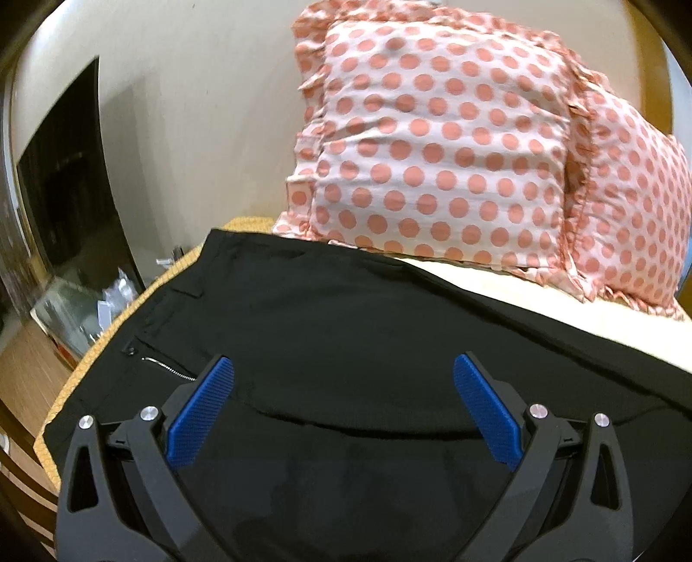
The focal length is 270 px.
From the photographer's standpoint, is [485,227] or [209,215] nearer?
[485,227]

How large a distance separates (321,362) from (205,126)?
55.6cm

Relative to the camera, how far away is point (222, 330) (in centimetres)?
24.5

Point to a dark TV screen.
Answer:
[69, 181]

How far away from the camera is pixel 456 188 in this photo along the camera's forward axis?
0.314 m

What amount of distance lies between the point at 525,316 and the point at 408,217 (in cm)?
19.6

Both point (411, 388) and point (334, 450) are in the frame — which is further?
point (411, 388)

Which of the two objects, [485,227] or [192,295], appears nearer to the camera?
[192,295]

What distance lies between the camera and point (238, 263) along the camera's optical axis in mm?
345

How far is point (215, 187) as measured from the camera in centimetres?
53.4

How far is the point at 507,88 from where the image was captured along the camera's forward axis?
248 millimetres

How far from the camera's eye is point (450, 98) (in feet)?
0.903

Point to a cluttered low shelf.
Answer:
[82, 311]

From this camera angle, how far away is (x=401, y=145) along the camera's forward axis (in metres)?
0.312

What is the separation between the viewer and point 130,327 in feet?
0.783

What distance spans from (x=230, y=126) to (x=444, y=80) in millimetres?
419

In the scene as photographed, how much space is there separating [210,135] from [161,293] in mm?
382

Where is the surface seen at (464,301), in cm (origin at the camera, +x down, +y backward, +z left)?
(2.1, -26.5, -12.8)

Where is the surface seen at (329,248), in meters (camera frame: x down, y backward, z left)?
(-0.048, -0.371, 0.022)
